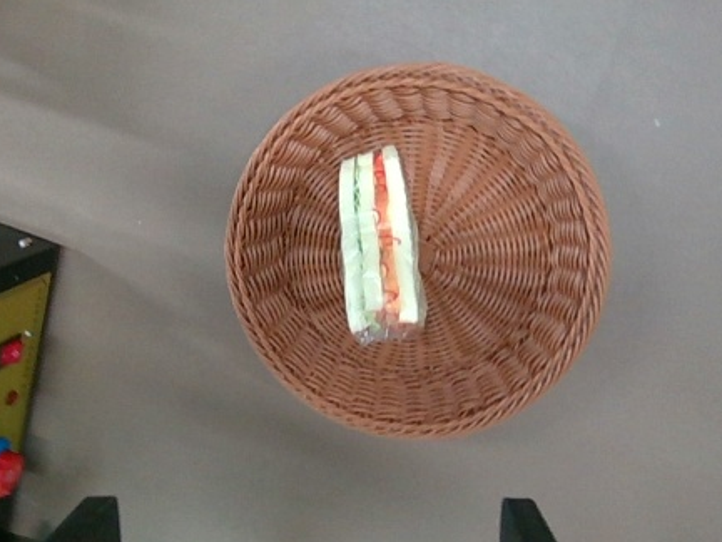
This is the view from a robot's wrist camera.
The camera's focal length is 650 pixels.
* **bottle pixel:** Bottle not visible.
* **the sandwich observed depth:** 45.6 cm.
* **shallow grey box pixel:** Not in view.
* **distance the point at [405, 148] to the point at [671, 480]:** 38.0 cm.
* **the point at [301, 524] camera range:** 62.8 cm.
